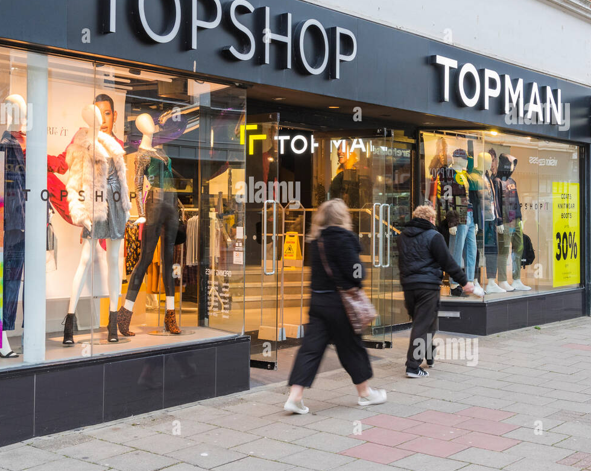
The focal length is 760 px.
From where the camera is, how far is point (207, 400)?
6.96m

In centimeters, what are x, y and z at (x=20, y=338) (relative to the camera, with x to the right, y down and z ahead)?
(-213, 80, 588)

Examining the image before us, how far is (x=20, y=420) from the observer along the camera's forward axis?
5.53m

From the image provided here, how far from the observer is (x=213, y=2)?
691 cm

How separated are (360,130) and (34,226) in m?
5.26

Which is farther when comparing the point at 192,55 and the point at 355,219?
the point at 355,219

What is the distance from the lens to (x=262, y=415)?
257 inches

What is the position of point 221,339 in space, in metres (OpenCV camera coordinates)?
(-0.70, 0.97, 7.14)

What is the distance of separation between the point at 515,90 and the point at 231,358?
705cm

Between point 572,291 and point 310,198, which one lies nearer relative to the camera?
point 310,198

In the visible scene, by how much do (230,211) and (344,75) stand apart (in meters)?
2.13

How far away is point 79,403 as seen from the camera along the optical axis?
5.94 metres

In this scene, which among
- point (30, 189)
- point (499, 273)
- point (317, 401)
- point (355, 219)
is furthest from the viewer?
point (499, 273)

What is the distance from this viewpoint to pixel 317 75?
825 centimetres

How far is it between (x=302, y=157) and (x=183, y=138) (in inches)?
141

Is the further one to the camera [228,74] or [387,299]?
[387,299]

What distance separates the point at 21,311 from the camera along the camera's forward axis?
5.97 metres

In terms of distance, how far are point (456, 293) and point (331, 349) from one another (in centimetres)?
263

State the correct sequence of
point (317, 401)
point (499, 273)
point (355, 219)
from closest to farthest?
point (317, 401)
point (355, 219)
point (499, 273)

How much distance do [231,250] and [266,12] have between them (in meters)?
2.42

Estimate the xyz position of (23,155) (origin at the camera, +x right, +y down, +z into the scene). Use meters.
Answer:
(-2.14, -0.63, 5.94)

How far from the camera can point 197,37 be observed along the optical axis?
6.79m

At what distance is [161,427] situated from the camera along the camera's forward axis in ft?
19.9
